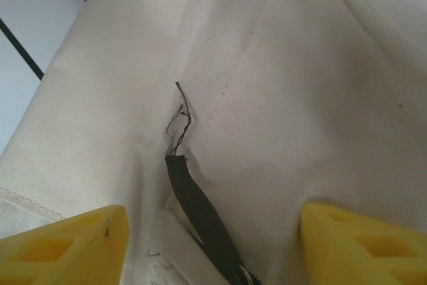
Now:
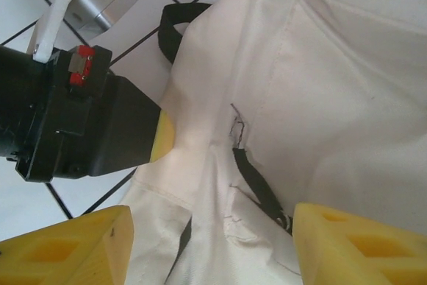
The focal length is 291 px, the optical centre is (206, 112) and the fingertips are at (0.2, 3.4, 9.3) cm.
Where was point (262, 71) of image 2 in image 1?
[231, 32]
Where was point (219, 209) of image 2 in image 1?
[141, 242]
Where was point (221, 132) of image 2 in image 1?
[153, 124]
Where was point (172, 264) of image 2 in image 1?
out of view
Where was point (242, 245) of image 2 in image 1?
out of view
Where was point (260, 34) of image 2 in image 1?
out of view
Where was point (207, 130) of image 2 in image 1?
[130, 116]
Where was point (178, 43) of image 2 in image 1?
out of view
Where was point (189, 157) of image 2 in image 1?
[99, 156]
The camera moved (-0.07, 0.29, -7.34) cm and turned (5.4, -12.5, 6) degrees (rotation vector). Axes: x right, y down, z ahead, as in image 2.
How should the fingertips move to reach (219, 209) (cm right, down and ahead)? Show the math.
Same point in image 1: (141, 242)
Lens distortion: small
Without the rotation = (141, 242) rotated by (-5.4, 12.5, -6) degrees = (220, 276)
Shift in y = 276 - 209 = 67 px
Pixels from centre = 276 - 112 = 164 px
Depth = (focal length · move down - pixels from centre · move ahead) / shift = (291 · 0.29 - 164 · (-7.34)) / 67 = (84.39 - (-1203.76)) / 67 = 1288.15 / 67 = 19.2 cm
Right of the camera = (x - centre x) · depth / focal length = (219 - 206) · 19.2 / 291 = 0.9 cm
Down from the camera = (y - centre y) · depth / focal length = (209 - 112) · 19.2 / 291 = 6.4 cm
Offset = (right, down, depth) - fingertips = (0.9, 6.4, 19.2) - (0.2, 3.4, 9.3) = (0.7, 3.0, 9.9) cm
Between the fingers? no
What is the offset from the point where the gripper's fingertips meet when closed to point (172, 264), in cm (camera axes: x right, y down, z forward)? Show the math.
Same point in image 1: out of view, so can't triangulate
Estimated depth ≈ 19.3 cm
Right of the camera = (x - centre x) · depth / focal length = (172 - 206) · 19.3 / 291 = -2.3 cm
Down from the camera = (y - centre y) · depth / focal length = (264 - 112) · 19.3 / 291 = 10.1 cm
Offset = (right, down, depth) - fingertips = (-2.3, 10.1, 19.3) - (0.2, 3.4, 9.3) = (-2.5, 6.7, 10.0) cm
Between the fingers? no
